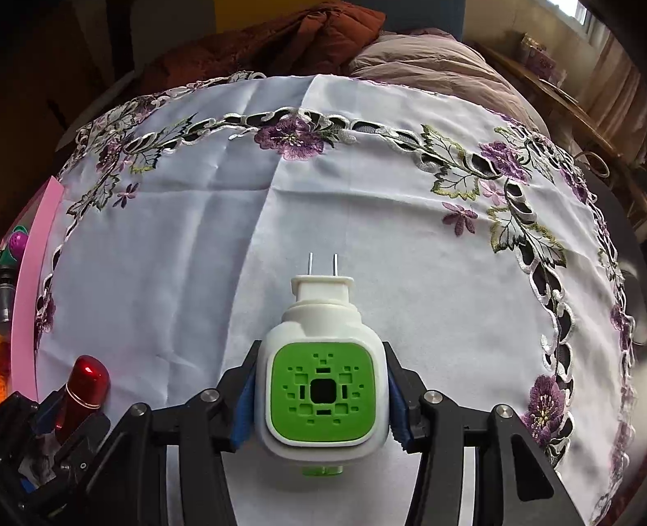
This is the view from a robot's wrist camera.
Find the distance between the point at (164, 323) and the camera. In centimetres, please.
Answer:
12.1 cm.
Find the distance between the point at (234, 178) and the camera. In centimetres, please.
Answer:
16.9 cm.
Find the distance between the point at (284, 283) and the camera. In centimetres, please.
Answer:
13.4 cm.
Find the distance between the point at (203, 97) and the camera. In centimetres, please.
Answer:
23.8 cm.
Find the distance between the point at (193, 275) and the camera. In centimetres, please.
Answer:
13.5 cm.
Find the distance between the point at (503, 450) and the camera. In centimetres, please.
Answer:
4.3 cm.
